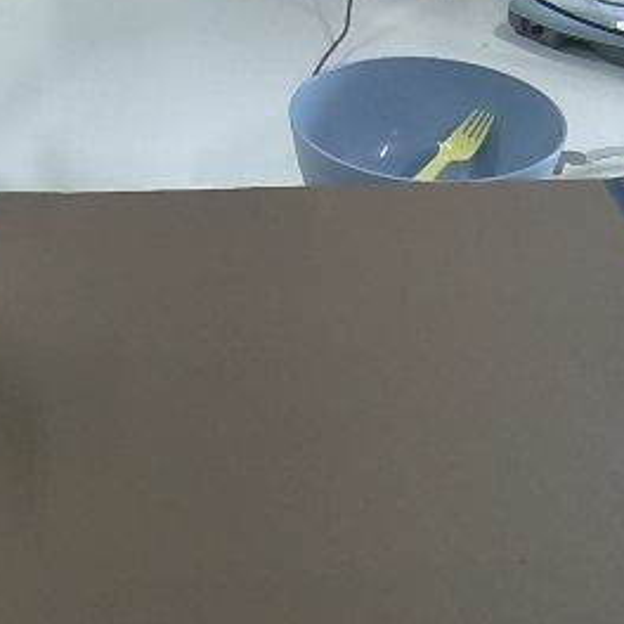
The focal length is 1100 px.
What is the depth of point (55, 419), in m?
0.526
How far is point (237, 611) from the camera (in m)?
0.446
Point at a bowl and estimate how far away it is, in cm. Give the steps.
Location: (372, 119)
Edge pixels: (292, 122), (561, 116)
Size in the image = √((561 − 292)² + (122 − 116)²) = 269 px
Physical size ≈ 19.3 cm
Distance from the camera = focal length × physical size / size in the image = 1100 × 19.3 / 269 = 78.9 cm
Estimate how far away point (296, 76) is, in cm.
104.1
